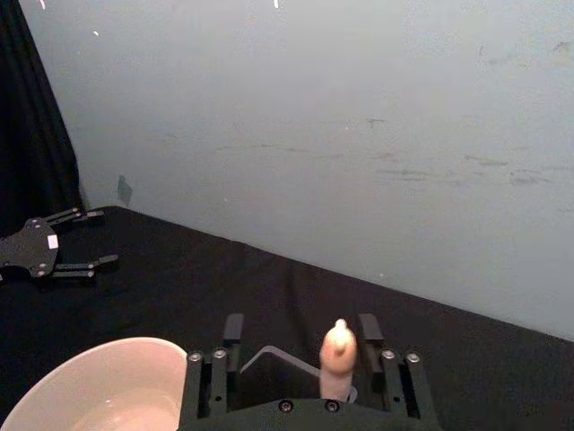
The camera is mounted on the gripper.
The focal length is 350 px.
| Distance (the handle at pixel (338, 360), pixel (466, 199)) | 290 millimetres. |
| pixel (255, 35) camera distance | 466 millimetres. |
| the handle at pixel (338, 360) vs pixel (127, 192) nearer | The handle at pixel (338, 360). |
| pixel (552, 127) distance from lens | 315 millimetres. |
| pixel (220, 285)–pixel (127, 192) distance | 439 millimetres. |
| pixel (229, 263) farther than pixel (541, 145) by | 237 millimetres. |
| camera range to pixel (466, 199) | 383 millimetres. |
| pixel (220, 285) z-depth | 510 millimetres. |
